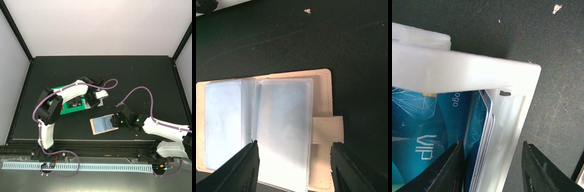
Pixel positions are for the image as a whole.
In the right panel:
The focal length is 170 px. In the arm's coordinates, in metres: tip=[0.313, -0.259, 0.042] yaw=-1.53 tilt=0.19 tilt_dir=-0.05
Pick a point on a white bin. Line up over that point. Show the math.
White bin: at (461, 66)
Going straight down, the gripper lands at: (493, 152)
Offset right in the picture ≈ -0.012 m
Offset up in the picture ≈ 0.051 m
Picture right, in the arm's axes = (cos(yaw), sin(yaw)) = (cos(-1.53), sin(-1.53)) = (0.041, -0.999)
Picture up, in the arm's axes = (-sin(yaw), cos(yaw)) = (0.999, 0.041)
Move = offset right · picture right + offset up · picture up = -0.012 · (0.041, -0.999) + 0.051 · (0.999, 0.041) = (0.050, 0.014) m
Goal = tip + move = (0.313, -0.259) + (0.050, 0.014) = (0.363, -0.245) m
Length of the move = √(0.050² + 0.014²) = 0.052 m
Lined up to begin with (within 0.02 m)? 0.052 ≥ 0.02, so no
